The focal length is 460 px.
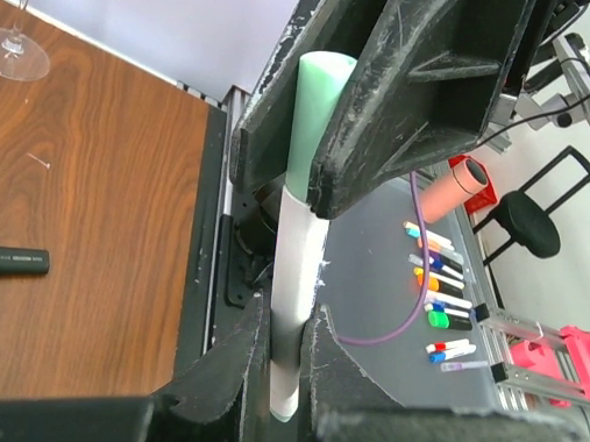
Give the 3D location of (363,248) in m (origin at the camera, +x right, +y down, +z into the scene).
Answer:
(0.111, 0.044, 0.726)

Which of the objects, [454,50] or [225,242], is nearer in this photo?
[454,50]

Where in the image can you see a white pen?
(292, 265)

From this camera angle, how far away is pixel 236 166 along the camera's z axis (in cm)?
9.2

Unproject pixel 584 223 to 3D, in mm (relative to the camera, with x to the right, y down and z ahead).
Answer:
(1395, 13, 2112)

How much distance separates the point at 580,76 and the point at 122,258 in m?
0.71

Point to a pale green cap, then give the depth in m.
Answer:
(318, 102), 0.091 m

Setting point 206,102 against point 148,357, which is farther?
point 206,102

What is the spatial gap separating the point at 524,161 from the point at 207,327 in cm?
233.5

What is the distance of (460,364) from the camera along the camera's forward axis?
0.70 meters

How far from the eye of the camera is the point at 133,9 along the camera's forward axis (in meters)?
0.66

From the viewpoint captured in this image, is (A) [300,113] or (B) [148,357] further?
(B) [148,357]

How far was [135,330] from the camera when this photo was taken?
44.6cm

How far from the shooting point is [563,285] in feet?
7.07

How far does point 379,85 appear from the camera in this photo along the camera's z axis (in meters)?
0.09

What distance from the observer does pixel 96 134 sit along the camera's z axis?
55.1 cm

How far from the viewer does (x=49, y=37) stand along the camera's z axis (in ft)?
1.94

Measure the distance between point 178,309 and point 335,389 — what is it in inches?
17.15
